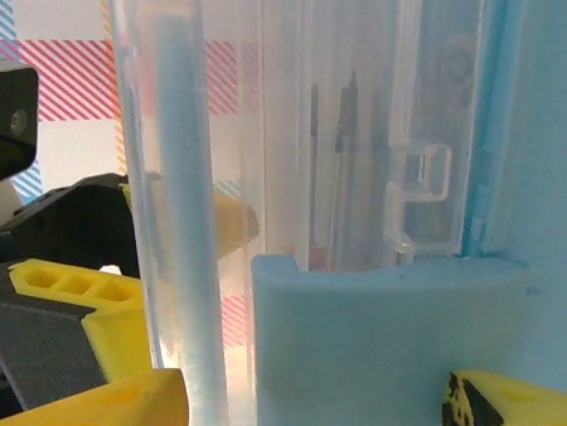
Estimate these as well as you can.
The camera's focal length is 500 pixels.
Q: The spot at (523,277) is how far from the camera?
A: Roughly 9.1 cm.
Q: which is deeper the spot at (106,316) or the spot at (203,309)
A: The spot at (106,316) is more distant.
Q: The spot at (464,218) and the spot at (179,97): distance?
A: They're about 5.7 cm apart.
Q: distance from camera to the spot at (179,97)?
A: The spot at (179,97) sits about 8.7 cm away.
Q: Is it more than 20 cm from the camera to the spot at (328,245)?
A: No.
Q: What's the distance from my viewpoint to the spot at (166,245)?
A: The camera is 9.9 cm from the spot at (166,245).
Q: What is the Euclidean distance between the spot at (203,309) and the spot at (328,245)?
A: I get 2.9 cm.
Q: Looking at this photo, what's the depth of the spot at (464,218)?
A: About 9.3 cm.
